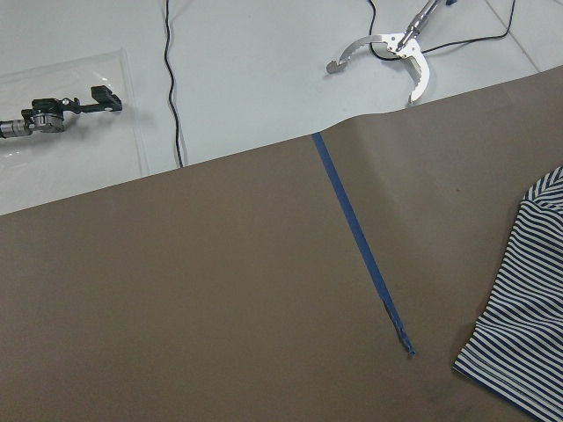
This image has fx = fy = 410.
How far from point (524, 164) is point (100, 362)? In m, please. I'd say 0.476 meters.
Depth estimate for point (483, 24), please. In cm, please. 68.0 centimeters.
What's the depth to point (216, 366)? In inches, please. 14.3 inches.
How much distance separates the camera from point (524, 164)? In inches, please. Close to 17.7 inches.
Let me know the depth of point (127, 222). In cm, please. Approximately 42.0 centimeters.
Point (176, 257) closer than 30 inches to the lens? yes
